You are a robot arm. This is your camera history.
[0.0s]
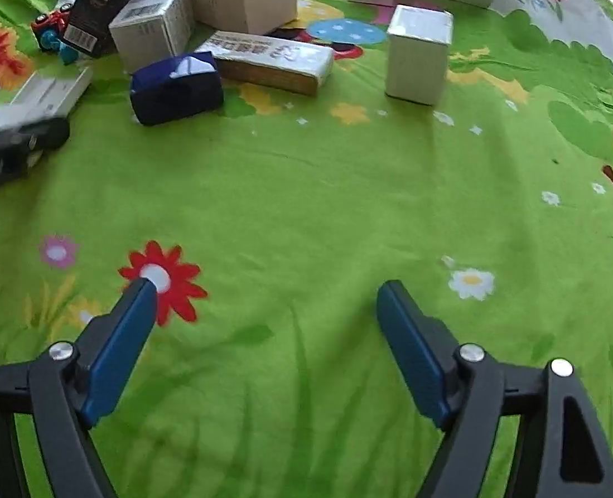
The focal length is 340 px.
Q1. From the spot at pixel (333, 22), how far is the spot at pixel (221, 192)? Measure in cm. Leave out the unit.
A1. 16.4

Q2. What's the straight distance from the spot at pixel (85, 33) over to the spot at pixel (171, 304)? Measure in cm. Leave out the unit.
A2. 21.4

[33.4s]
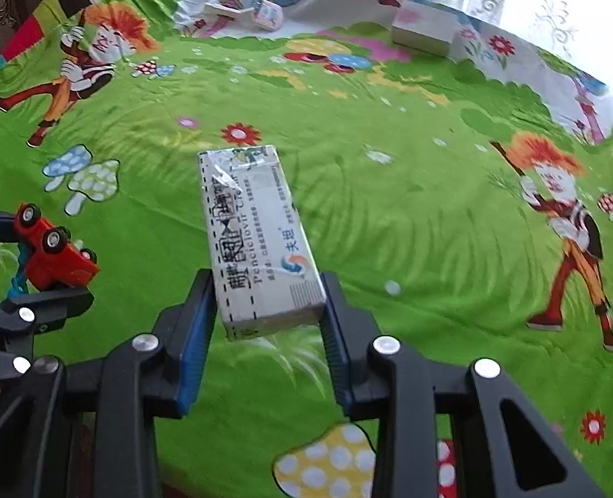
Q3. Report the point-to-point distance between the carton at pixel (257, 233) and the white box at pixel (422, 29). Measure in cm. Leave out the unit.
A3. 44.1

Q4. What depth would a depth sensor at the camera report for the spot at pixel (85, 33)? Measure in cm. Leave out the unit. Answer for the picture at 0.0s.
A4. 17.6

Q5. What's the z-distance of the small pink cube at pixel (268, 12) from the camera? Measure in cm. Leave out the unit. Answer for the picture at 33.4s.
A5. 43.1

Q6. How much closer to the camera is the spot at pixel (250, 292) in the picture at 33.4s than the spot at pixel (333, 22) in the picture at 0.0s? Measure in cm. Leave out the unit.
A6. 10.8

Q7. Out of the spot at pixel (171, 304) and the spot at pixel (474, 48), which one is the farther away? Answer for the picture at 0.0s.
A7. spot at pixel (474, 48)

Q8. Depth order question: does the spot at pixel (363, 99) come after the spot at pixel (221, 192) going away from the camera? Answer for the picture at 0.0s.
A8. Yep.

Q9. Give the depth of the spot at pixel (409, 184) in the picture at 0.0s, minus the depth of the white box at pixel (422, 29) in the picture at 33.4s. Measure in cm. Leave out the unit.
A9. -23.8

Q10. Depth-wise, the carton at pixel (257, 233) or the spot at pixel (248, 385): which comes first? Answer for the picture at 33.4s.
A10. carton at pixel (257, 233)

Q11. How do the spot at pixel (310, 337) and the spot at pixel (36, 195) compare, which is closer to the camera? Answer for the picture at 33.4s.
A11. spot at pixel (310, 337)

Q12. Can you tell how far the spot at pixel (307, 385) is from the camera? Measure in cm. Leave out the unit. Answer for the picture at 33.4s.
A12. 18.8

